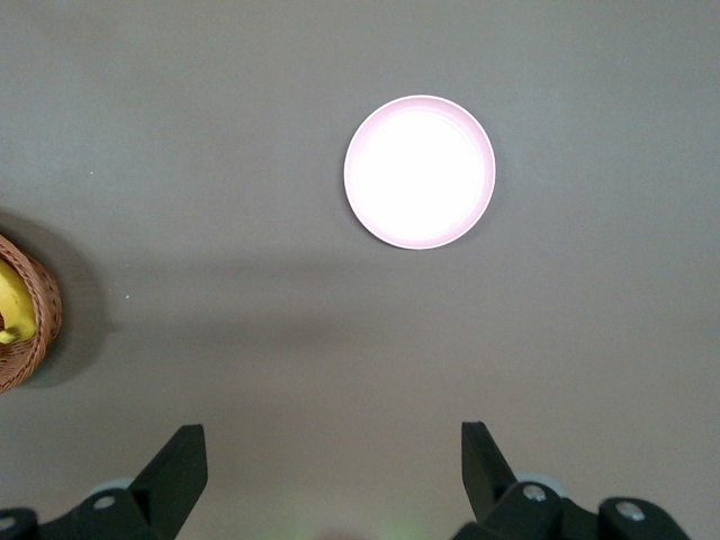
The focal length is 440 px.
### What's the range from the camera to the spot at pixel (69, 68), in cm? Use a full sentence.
The depth of the spot at pixel (69, 68) is 57.7 centimetres.

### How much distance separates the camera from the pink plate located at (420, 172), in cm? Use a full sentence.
Looking through the camera, the pink plate located at (420, 172) is about 58.3 centimetres away.

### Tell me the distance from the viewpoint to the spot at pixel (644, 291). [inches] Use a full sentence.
From where the picture was taken, the spot at pixel (644, 291) is about 24.0 inches away.

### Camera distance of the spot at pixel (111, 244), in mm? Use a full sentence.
In camera coordinates, the spot at pixel (111, 244) has a depth of 615 millimetres.

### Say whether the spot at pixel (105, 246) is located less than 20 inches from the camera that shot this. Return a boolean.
False

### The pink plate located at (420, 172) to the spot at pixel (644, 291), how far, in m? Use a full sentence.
Between the pink plate located at (420, 172) and the spot at pixel (644, 291), the distance is 0.359 metres.

